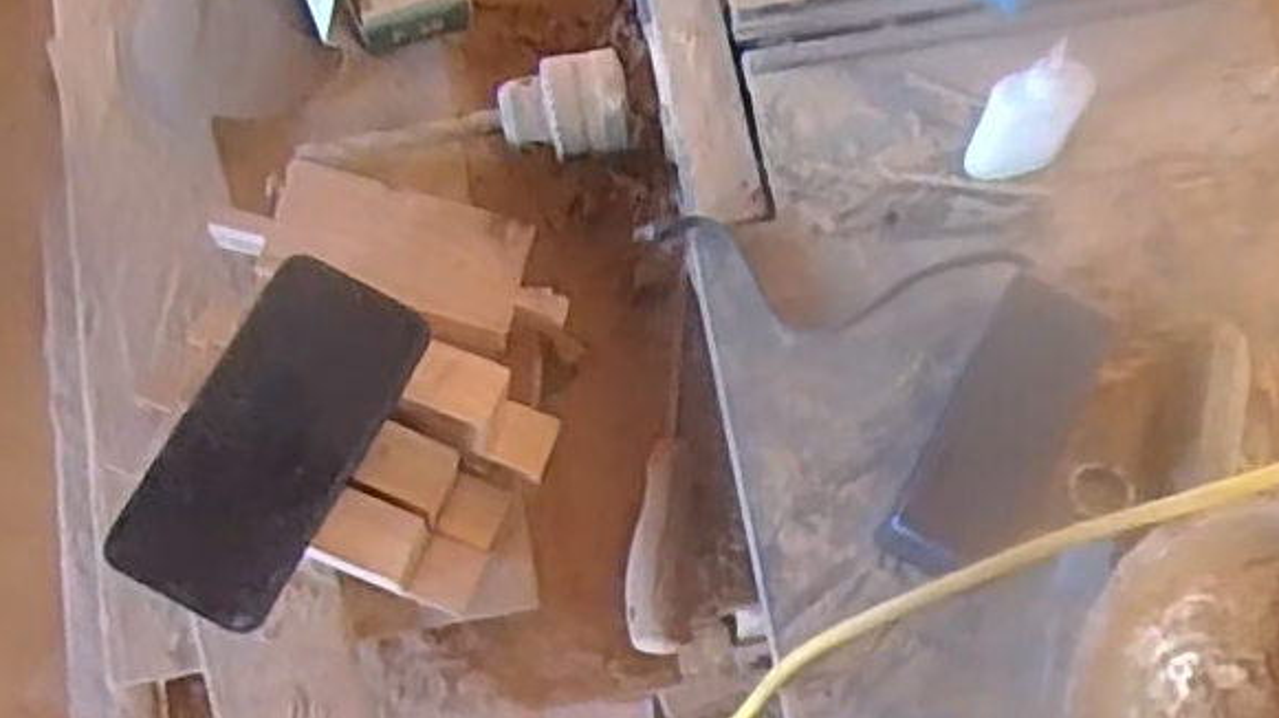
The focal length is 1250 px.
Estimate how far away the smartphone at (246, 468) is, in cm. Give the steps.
Opposite edges: (364, 283), (168, 600)
True size parallel to the image plane ≈ 16.0 cm
Size in pixels = √((364 − 168)² + (600 − 283)²) = 373 px
Distance from the camera = focal length × true size / size in pixels = 1250 × 16.0 / 373 = 53.6 cm
